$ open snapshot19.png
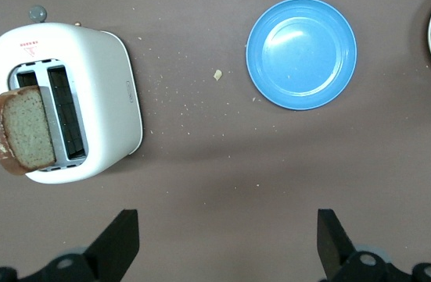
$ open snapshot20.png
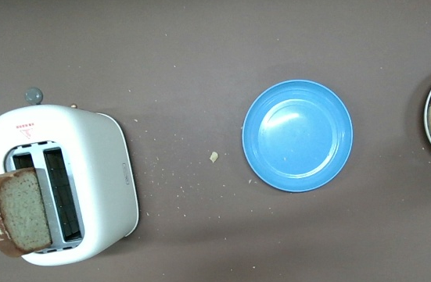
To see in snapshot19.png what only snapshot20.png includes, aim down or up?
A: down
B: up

B

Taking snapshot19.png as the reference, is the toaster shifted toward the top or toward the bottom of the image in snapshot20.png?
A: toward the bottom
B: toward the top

A

